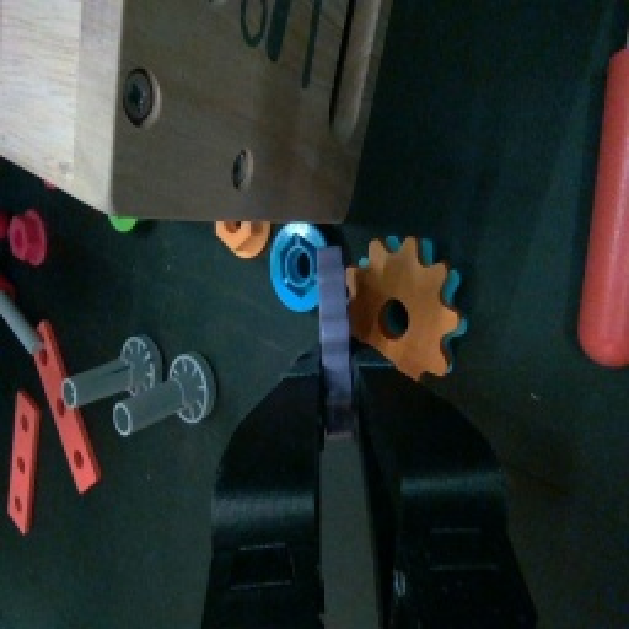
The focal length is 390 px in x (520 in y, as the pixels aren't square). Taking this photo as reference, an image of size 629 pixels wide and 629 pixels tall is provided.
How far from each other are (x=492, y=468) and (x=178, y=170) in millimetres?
82

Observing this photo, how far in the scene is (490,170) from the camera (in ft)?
0.504

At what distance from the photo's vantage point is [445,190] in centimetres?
16.2

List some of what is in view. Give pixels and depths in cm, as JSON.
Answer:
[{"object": "purple gear", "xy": [328, 369], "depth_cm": 11.9}, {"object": "orange gear", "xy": [406, 305], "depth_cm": 15.9}]

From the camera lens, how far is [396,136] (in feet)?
0.556

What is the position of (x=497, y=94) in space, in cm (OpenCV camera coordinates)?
(7.1, -6.4, 15.0)

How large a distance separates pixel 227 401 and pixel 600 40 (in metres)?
0.213

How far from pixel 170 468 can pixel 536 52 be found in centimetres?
26.5

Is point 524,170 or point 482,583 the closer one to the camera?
point 482,583

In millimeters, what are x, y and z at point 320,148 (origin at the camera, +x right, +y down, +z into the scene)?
(1, -46, 144)

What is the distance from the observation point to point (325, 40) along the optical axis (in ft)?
0.420

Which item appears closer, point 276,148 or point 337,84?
point 276,148

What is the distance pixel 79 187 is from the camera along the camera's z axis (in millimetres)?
80

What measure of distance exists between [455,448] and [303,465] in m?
0.030

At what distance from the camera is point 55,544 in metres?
0.345

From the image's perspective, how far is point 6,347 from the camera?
1.139 feet

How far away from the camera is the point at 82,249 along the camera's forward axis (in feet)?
0.922

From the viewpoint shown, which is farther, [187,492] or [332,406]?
[187,492]
